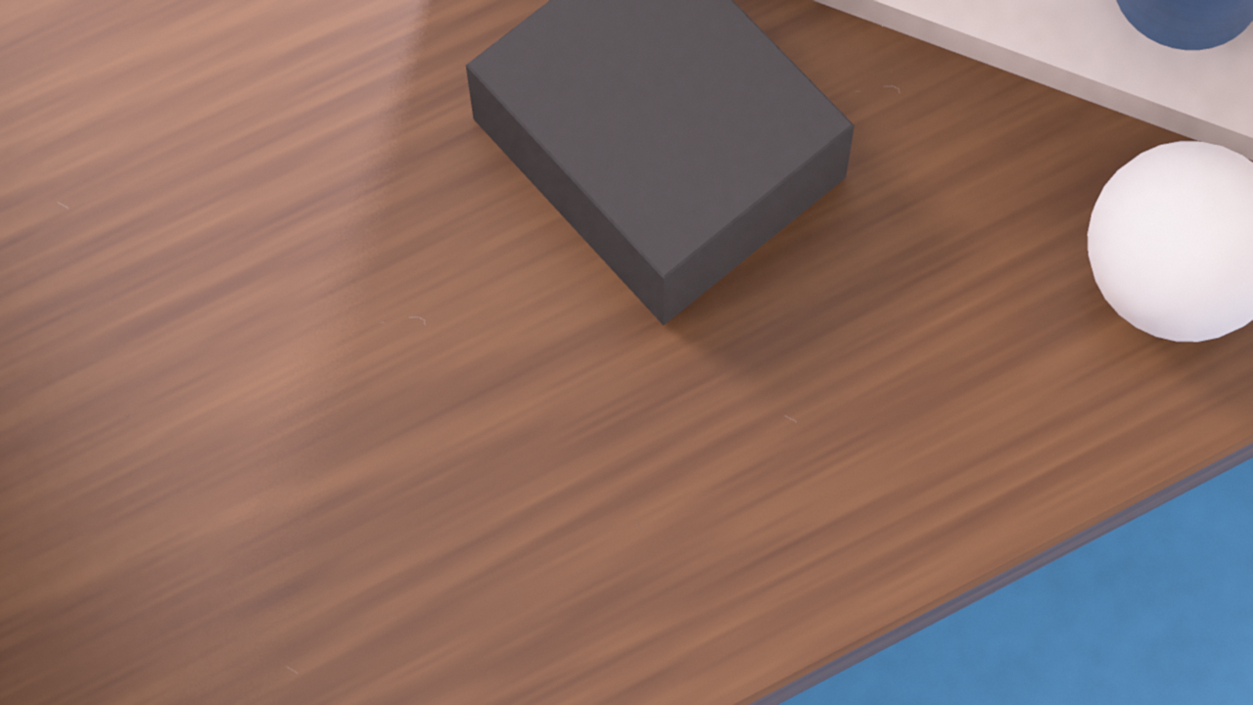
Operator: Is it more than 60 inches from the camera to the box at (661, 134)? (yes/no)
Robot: no
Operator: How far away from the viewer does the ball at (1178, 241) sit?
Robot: Looks like 35.9 inches.
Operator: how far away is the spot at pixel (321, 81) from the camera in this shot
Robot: The camera is 39.5 inches from the spot at pixel (321, 81).
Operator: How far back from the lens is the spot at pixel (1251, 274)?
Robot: The camera is 36.1 inches from the spot at pixel (1251, 274).
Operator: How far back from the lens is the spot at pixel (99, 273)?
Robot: The depth is 38.6 inches.
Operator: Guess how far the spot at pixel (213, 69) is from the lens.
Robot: 39.6 inches or so.
